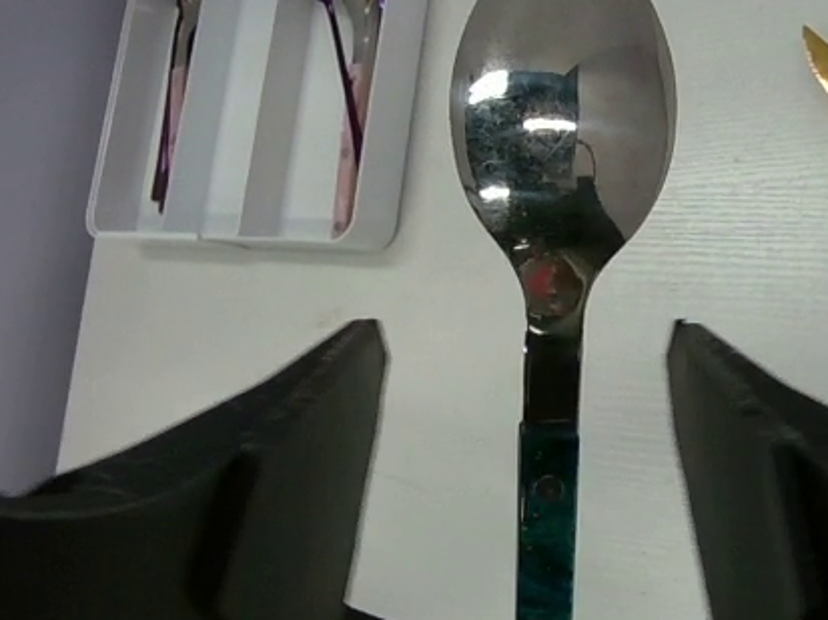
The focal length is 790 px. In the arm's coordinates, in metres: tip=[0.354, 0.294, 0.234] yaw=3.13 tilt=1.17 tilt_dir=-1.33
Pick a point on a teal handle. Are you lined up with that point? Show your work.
Teal handle: at (550, 444)
Going straight down, the gripper lands at: (800, 386)
Error right in the picture: about 0.008 m (measured in the arm's xy plane; from this camera angle, the point appears left of the landing spot)
Error up in the picture: about -0.019 m
Picture right, in the arm's axes = (cos(yaw), sin(yaw)) = (cos(3.13), sin(3.13)) = (-1.000, 0.012)
Picture up, in the arm's axes = (-sin(yaw), cos(yaw)) = (-0.012, -1.000)
Move = error right * picture right + error up * picture up = 0.008 * (-1.000, 0.012) + (-0.019) * (-0.012, -1.000) = (-0.008, 0.019) m
Target = tip + move = (0.354, 0.294) + (-0.008, 0.019) = (0.346, 0.313) m
Length of the move = sqrt((-0.008)^2 + 0.019^2) = 0.021 m
Lined up (within 0.02 m)? 0.021 >= 0.02, so no
